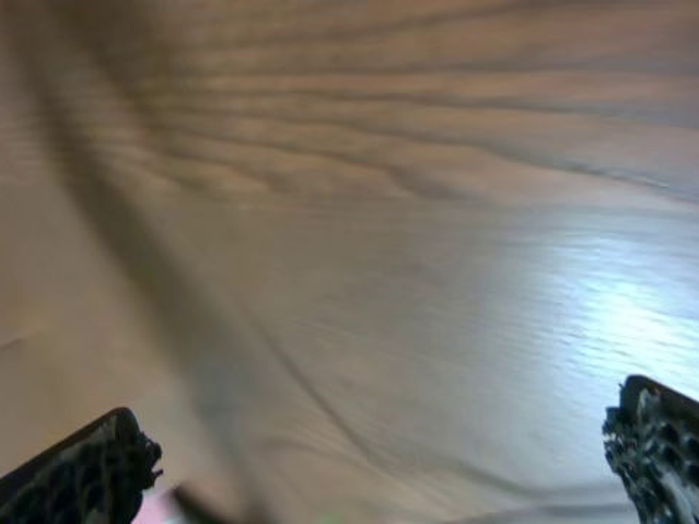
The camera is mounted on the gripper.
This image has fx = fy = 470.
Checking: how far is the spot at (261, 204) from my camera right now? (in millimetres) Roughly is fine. 255 millimeters.
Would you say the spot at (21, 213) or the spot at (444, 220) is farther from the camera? The spot at (21, 213).
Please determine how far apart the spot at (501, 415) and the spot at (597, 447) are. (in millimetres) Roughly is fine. 39 millimeters.
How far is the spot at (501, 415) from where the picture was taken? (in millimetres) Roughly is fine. 201 millimeters.
